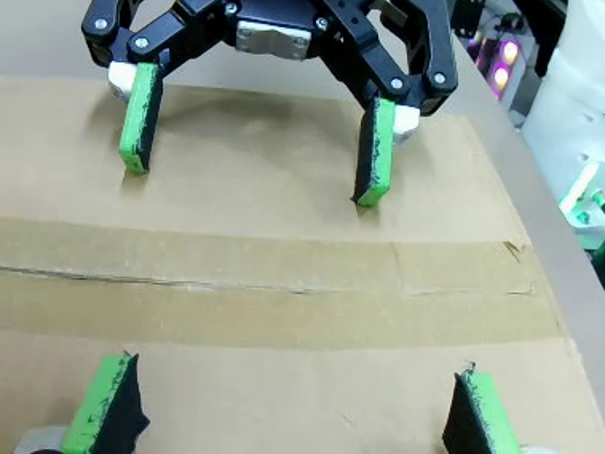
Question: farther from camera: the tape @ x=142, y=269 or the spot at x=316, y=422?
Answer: the tape @ x=142, y=269

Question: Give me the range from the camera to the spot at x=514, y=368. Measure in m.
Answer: around 0.166 m

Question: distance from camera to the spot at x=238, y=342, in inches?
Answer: around 6.2 in

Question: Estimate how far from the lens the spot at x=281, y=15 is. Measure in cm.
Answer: around 21.3 cm

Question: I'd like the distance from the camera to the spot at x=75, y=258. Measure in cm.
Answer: around 17.5 cm

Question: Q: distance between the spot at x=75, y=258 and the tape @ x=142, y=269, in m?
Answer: around 0.023 m

